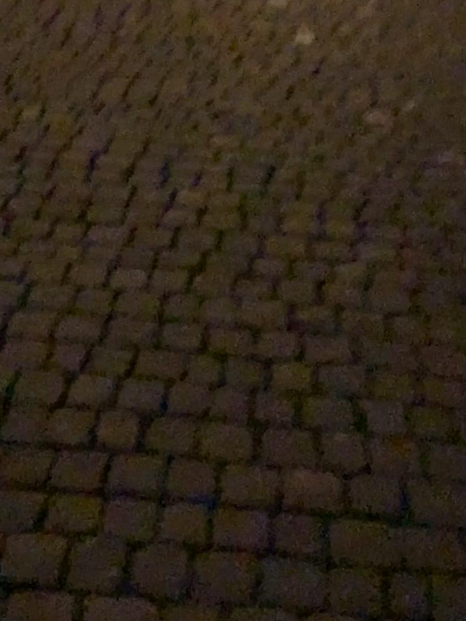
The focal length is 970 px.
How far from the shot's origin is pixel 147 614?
5.06ft

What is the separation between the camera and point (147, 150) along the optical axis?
9.75ft

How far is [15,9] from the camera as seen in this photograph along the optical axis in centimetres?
416

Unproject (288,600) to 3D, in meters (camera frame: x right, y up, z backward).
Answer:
(0.09, -0.45, -1.59)

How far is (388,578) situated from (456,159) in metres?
1.75

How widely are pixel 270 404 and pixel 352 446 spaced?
182 mm

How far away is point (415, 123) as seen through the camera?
11.0ft

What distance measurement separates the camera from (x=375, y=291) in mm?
2364

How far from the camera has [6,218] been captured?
101 inches

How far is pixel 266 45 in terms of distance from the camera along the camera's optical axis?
3.85m

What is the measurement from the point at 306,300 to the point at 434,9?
96.4 inches

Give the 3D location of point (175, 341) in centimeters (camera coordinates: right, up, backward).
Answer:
(-13, -7, -214)

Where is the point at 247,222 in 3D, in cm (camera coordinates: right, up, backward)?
(4, 24, -262)

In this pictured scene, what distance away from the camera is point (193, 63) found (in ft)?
12.1

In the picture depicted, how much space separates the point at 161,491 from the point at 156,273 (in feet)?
2.43

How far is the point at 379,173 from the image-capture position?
2.95 metres
